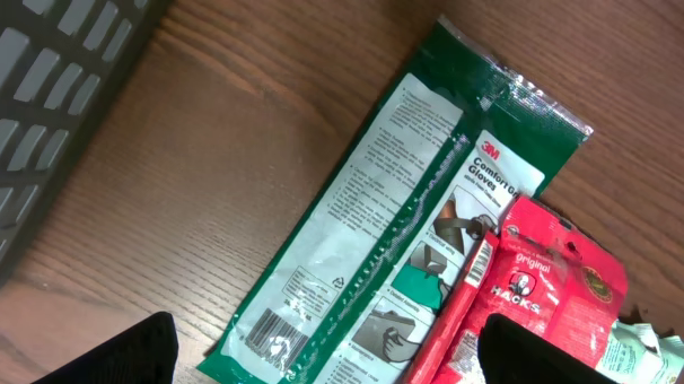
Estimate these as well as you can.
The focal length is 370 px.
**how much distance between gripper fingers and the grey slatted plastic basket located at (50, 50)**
6.7 in

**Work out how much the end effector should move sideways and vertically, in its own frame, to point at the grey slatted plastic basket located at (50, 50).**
left 4.7 in; up 2.5 in

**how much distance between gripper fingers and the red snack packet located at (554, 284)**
8.7 in

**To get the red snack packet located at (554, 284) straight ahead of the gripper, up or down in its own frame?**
down

